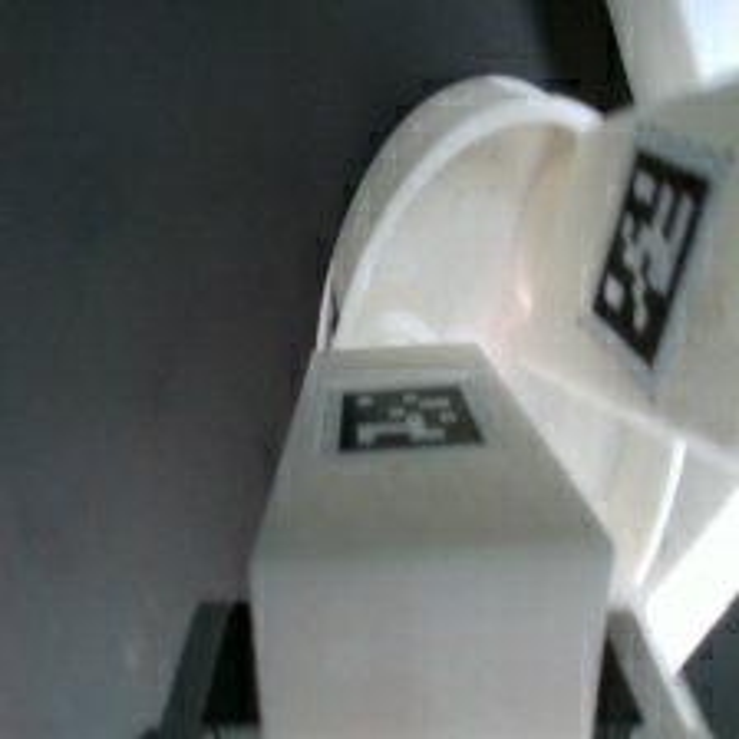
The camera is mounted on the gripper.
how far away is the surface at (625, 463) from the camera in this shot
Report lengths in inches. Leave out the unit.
6.3
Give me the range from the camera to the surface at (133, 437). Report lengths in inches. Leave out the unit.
5.9
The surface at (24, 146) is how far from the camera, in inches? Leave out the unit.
5.2
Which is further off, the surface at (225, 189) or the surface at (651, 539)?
surface at (651, 539)
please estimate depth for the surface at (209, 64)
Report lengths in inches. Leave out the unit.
5.4
